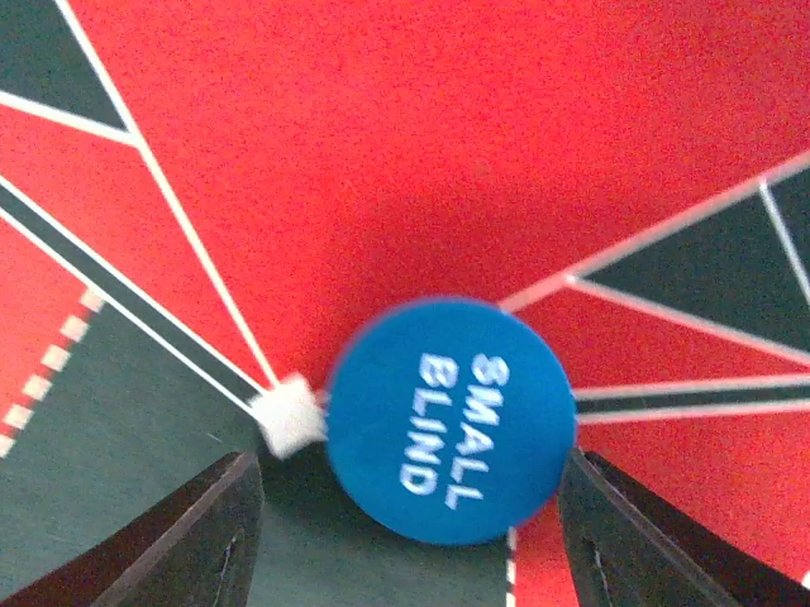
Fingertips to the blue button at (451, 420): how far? 18 mm.
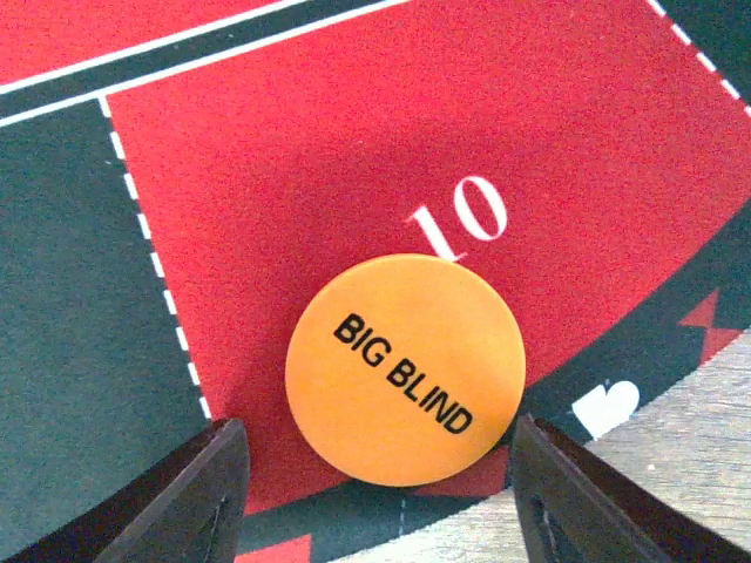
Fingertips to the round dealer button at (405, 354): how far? 21 mm.
